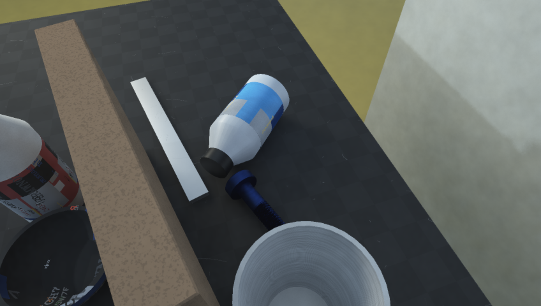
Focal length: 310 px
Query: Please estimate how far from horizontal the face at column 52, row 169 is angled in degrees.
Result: 90°
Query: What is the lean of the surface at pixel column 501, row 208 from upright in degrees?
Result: 0°
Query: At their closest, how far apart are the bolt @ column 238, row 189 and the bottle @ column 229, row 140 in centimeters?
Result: 0.6 cm
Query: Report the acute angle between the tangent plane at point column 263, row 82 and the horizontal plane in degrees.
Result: 3°
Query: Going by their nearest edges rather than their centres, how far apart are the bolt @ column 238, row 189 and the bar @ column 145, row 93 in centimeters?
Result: 1.9 cm
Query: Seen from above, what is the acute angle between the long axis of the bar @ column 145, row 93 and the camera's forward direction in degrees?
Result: 30°
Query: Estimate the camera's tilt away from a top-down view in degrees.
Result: 37°
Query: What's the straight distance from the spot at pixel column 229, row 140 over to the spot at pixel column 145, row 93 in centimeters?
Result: 16.9 cm
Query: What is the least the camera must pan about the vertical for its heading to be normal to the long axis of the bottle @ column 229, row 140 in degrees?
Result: 63°
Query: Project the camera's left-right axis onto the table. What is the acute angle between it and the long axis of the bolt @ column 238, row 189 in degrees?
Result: 52°
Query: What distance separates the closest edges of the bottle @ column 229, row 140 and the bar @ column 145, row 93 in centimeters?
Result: 1.2 cm
